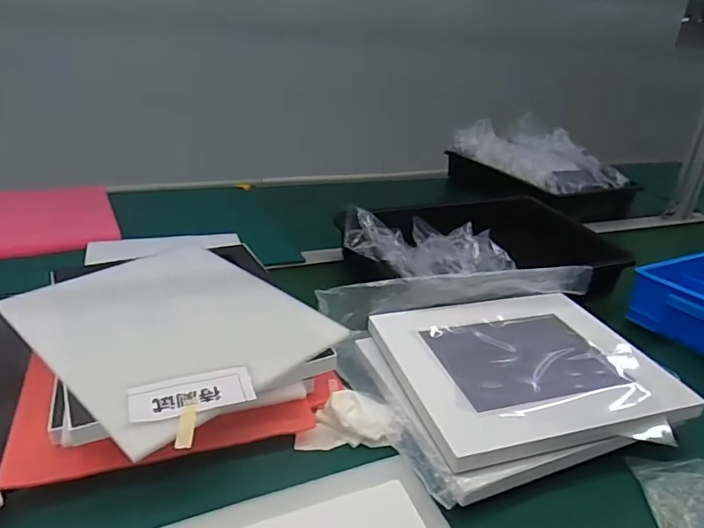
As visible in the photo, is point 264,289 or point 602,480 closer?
point 602,480

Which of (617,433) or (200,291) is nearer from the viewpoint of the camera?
(617,433)

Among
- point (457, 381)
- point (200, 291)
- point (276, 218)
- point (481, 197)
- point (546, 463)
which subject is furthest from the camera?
point (276, 218)

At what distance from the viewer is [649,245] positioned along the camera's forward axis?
48.76 inches

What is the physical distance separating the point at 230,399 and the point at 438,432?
20.0 centimetres

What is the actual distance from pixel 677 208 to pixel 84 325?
1.181 meters

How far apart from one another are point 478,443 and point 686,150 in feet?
3.199

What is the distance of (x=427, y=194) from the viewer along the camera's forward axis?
1486 mm

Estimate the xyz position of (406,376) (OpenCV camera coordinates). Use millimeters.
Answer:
(60, 124, 572)

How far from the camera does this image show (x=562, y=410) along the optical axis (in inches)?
20.54

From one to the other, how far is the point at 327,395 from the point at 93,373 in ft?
0.769

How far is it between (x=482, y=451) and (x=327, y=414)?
6.62 inches

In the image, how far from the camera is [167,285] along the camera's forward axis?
638mm

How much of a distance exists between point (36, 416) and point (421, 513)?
1.205 feet

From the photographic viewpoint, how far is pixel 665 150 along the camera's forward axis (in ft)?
3.808

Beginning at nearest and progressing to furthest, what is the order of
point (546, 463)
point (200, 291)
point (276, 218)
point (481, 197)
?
point (546, 463)
point (200, 291)
point (481, 197)
point (276, 218)

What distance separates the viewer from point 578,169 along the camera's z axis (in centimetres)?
115.1

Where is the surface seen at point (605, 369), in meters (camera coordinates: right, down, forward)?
(0.293, 0.122, 0.595)

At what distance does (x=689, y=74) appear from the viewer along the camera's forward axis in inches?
43.01

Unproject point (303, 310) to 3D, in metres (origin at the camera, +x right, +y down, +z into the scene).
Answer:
(-0.057, 0.055, 0.613)

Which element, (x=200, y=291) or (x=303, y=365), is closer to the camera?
(x=303, y=365)

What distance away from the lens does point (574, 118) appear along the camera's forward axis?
4.236 ft

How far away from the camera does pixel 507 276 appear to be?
26.84 inches
